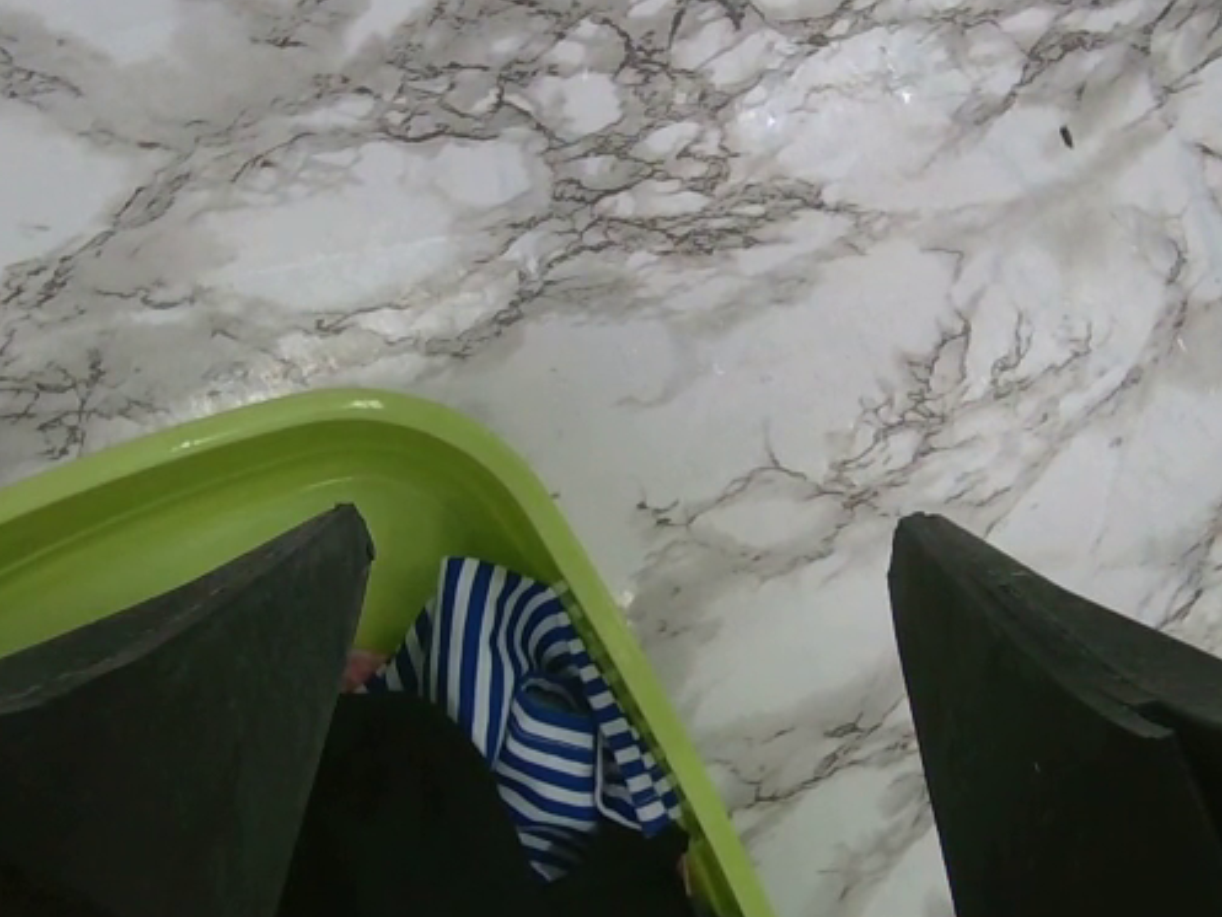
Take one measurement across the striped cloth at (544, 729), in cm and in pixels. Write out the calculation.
True span ≈ 10.0 cm
Edges: (427, 608), (640, 829)
Span in pixels = sqrt((640 - 427)^2 + (829 - 608)^2) = 307 px
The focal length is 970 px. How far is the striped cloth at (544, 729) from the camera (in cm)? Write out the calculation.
Depth = focal length * true span / span in pixels = 970 * 10.0 / 307 = 31.6 cm
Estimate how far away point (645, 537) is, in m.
0.356
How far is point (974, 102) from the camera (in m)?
0.373
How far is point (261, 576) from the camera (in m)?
0.112
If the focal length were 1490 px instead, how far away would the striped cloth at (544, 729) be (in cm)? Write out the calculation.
Depth = focal length * true span / span in pixels = 1490 * 10.0 / 307 = 48.5 cm
